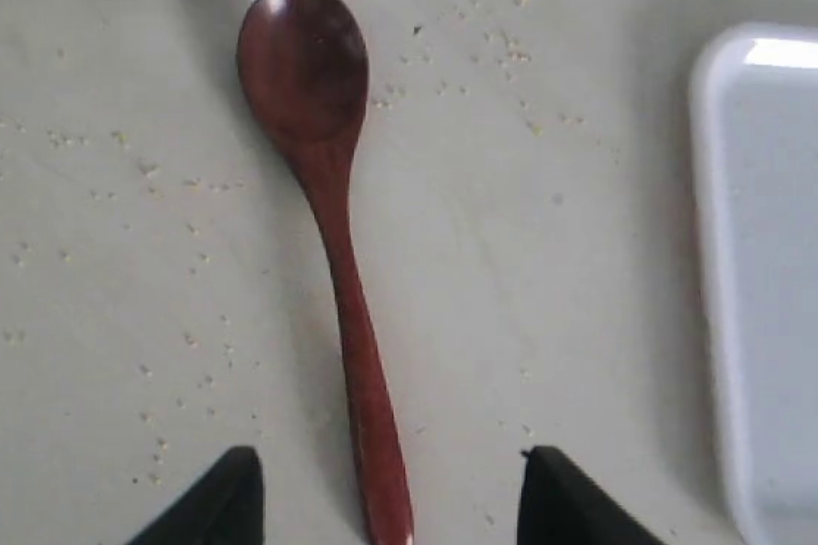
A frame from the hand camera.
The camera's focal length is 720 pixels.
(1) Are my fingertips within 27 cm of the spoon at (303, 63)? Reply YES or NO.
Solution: YES
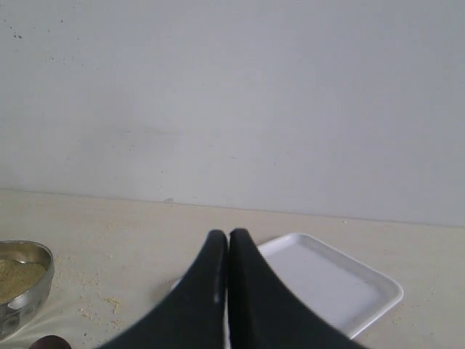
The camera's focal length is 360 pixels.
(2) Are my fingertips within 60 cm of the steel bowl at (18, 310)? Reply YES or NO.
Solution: YES
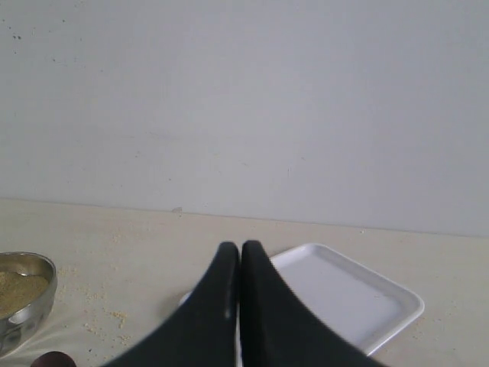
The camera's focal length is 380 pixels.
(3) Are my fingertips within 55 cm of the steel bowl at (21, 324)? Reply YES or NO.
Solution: YES
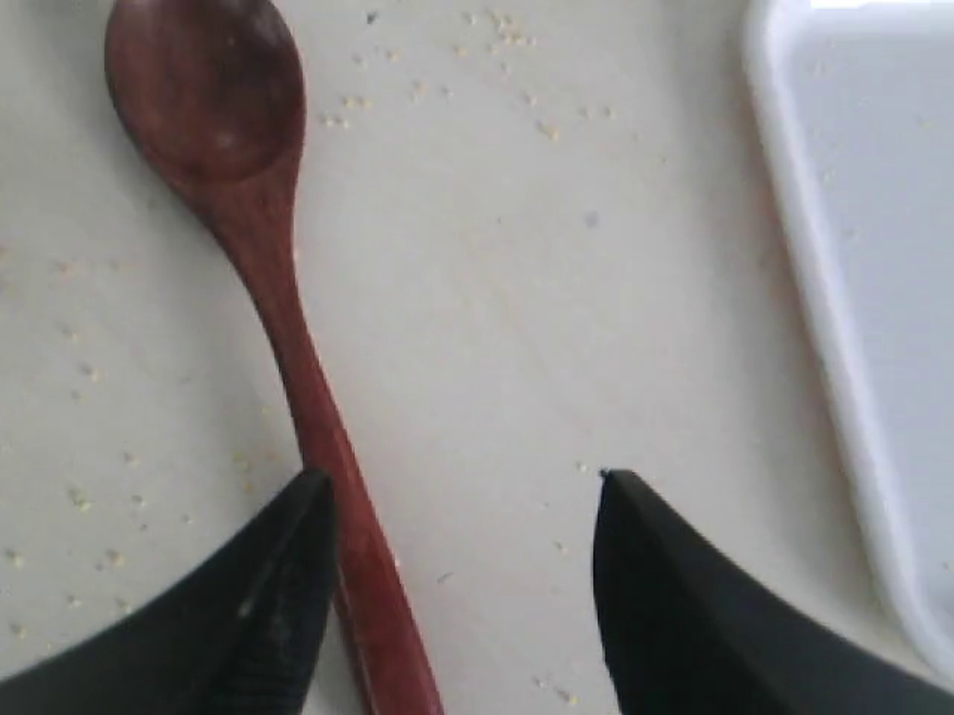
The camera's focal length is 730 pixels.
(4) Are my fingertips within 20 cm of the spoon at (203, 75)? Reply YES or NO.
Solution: YES
